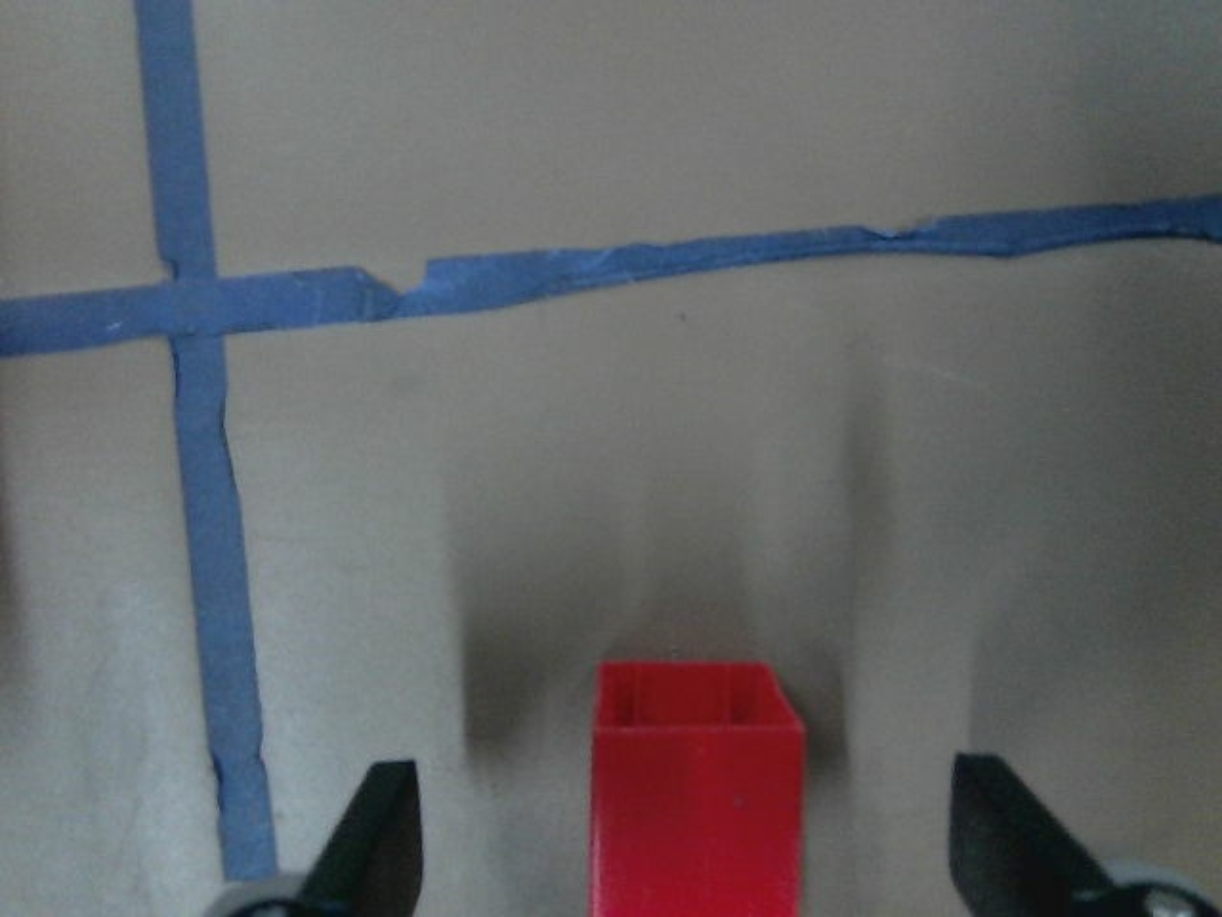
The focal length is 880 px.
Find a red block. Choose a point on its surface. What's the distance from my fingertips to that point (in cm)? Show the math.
Where the fingertips would meet: pixel (682, 784), depth: about 16.0 cm
Red block: pixel (697, 784), depth: about 12.9 cm
Forward = object depth - fingertip depth = 12.9 - 16.0 = -3.1 cm
Right of the fingertips: about 0.0 cm
Down from the fingertips: about -1.2 cm
Distance = sqrt(forward^2 + right^2 + down^2) = sqrt((-3.1)^2 + 0.0^2 + (-1.2)^2) = 3.3 cm
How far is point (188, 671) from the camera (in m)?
0.160
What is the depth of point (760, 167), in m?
0.155
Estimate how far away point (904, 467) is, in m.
0.158
